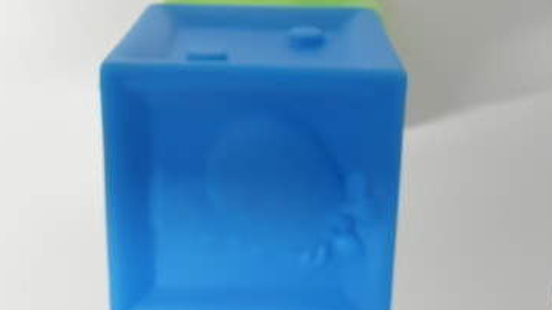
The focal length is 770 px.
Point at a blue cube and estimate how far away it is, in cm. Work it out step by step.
Position in the image: (256, 118)
Opposite edges: (105, 163), (400, 170)
Size in the image = sqrt((400 - 105)**2 + (170 - 163)**2) = 295 px
Real size ~ 5.3 cm
Distance from the camera = focal length * real size / size in the image = 770 * 5.3 / 295 = 13.8 cm
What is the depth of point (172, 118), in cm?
13.8
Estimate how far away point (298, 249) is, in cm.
14.5
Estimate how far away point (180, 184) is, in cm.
14.2
